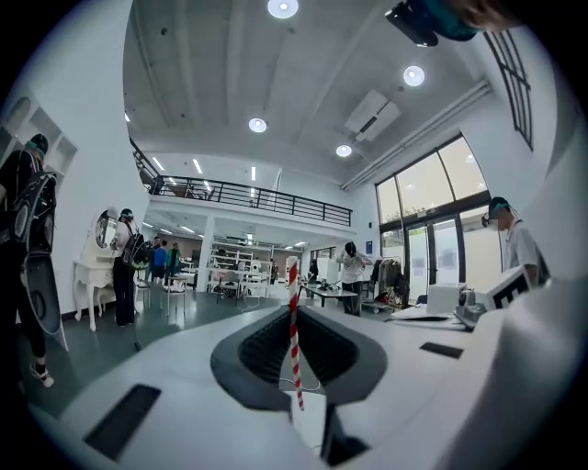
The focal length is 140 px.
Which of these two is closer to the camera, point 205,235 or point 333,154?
point 205,235

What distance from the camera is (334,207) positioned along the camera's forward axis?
533.2 centimetres

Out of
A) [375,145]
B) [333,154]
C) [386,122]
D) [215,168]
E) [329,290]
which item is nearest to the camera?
[329,290]

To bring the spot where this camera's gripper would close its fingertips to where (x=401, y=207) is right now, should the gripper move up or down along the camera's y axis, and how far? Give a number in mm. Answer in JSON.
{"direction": "up", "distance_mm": 1001}

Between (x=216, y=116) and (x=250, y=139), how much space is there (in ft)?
5.472

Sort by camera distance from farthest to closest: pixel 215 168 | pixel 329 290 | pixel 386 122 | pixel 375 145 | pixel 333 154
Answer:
1. pixel 215 168
2. pixel 333 154
3. pixel 375 145
4. pixel 386 122
5. pixel 329 290

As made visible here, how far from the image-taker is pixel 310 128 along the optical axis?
172.10 inches

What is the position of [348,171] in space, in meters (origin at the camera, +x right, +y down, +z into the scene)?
(2.570, -2.963, 5.663)

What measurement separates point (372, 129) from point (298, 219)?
374.7 cm

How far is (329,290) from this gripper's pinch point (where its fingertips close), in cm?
238.2

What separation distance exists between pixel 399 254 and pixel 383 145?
3.691 metres

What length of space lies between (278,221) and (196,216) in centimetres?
290.8

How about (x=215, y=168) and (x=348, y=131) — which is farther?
(x=215, y=168)

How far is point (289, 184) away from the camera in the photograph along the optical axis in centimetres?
564.3

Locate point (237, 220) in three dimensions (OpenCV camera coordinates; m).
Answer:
(-1.745, -0.522, 4.318)

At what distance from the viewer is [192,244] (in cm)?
769.0

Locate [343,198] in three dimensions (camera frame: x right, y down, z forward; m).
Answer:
(2.277, -1.686, 5.811)

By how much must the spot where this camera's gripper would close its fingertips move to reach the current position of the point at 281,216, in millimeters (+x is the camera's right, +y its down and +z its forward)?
(-335, -737, 4436)

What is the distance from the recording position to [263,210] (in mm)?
4418

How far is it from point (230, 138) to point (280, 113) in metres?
2.193

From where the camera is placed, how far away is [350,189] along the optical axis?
5693mm

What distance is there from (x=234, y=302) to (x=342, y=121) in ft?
21.746

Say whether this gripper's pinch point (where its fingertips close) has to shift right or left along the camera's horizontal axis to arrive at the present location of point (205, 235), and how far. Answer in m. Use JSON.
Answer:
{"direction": "left", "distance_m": 2.671}

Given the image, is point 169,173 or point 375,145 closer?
point 375,145

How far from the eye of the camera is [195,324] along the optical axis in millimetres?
1768

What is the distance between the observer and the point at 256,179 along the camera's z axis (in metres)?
7.013

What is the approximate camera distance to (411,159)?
10.911ft
